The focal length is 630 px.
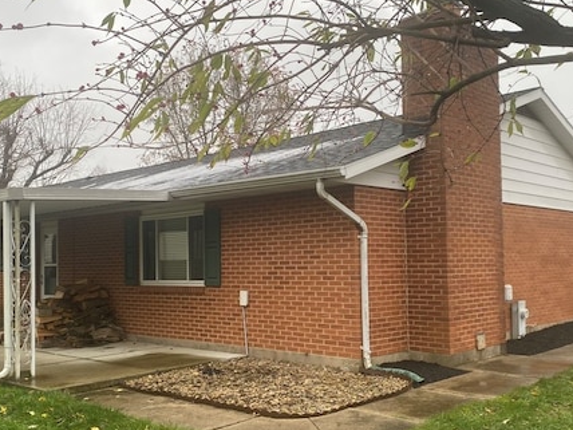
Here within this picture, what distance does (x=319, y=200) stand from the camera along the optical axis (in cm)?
867

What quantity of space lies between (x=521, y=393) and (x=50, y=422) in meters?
4.87

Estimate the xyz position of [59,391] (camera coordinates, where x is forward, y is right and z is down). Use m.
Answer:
(6.91, -2.57, 2.00)

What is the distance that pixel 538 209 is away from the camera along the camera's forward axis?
1249 cm

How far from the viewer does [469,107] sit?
980 centimetres

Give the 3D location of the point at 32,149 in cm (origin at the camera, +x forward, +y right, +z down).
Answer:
(2693, -1103, -285)

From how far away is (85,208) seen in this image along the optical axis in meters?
11.6

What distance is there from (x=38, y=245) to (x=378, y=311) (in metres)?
8.19

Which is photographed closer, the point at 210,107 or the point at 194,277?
the point at 210,107

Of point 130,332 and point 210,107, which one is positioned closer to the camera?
point 210,107

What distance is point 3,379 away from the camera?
7.67 meters

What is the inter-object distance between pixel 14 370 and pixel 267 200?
4.17 meters

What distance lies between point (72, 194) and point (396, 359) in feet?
16.3

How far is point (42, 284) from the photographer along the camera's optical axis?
13276 millimetres

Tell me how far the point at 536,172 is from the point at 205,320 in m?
7.03

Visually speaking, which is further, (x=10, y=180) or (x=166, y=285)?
(x=10, y=180)

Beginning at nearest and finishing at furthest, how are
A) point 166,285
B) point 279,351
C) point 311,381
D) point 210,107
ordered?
point 210,107 < point 311,381 < point 279,351 < point 166,285

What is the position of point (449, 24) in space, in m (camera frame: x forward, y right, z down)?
(3.29, 0.83, -0.97)

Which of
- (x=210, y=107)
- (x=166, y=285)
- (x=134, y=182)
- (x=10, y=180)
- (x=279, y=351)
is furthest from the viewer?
(x=10, y=180)

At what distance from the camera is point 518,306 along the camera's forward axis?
11017 millimetres

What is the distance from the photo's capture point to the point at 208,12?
10.8ft

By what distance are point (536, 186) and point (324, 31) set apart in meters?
9.83

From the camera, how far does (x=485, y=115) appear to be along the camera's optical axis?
33.4ft
